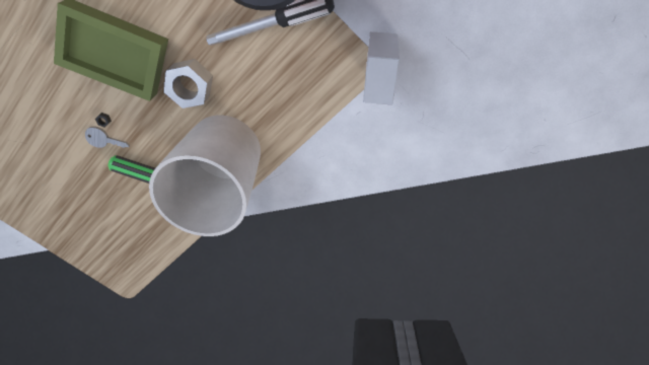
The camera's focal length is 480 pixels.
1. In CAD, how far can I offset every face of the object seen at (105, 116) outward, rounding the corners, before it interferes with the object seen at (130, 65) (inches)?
About 1.8 inches.
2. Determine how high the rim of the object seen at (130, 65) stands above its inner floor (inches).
About 0.4 inches.
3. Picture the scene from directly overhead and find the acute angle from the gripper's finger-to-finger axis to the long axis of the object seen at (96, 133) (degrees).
About 15 degrees.
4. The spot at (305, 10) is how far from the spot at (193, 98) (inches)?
About 5.4 inches.
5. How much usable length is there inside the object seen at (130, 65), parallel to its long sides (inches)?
About 3.0 inches.
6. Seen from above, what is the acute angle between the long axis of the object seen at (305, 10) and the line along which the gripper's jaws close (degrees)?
About 19 degrees.
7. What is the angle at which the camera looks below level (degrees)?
About 56 degrees.
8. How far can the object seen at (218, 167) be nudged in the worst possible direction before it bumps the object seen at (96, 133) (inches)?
About 2.7 inches.
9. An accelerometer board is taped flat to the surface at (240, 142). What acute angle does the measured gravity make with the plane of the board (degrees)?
About 5 degrees.
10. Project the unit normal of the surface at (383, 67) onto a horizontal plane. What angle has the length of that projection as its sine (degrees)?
About 0 degrees.
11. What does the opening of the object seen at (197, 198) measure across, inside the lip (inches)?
About 3.2 inches.
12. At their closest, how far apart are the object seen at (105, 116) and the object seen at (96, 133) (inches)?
About 0.3 inches.
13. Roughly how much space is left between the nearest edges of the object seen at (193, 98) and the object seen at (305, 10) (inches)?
About 1.0 inches.
